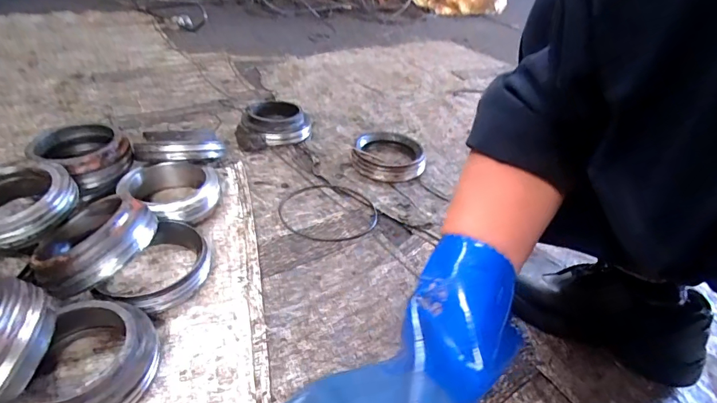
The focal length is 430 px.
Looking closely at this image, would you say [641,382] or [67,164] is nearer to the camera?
[641,382]

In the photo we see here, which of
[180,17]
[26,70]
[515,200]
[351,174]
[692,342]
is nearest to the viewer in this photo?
[515,200]

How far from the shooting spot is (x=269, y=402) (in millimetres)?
468

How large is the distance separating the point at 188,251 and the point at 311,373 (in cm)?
28.0

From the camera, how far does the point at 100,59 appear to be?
51.39 inches

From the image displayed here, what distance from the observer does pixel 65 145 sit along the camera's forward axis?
758 mm

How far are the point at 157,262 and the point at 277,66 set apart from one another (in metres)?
0.829

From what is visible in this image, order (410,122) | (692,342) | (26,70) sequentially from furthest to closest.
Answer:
1. (26,70)
2. (410,122)
3. (692,342)

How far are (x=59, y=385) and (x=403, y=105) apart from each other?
937 mm

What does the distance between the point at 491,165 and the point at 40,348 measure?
0.465m

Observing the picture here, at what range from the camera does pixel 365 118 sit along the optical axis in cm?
106.7

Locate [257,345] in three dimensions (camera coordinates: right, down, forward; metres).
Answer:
(-0.123, 0.177, 0.522)

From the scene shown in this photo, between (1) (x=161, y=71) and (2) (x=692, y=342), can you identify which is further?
(1) (x=161, y=71)

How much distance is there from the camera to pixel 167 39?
1.503m

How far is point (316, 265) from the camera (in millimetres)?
650

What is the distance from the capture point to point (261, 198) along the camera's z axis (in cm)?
77.1

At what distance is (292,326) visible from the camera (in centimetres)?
55.6

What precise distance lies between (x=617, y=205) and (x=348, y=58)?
122.7 cm

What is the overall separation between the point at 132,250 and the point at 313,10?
5.169 ft

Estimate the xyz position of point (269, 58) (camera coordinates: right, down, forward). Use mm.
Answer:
(-289, -466, 1384)

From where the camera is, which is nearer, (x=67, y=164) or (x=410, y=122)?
(x=67, y=164)

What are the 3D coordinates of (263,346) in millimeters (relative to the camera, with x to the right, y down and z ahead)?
(-116, 178, 522)

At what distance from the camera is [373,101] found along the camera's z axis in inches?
45.45
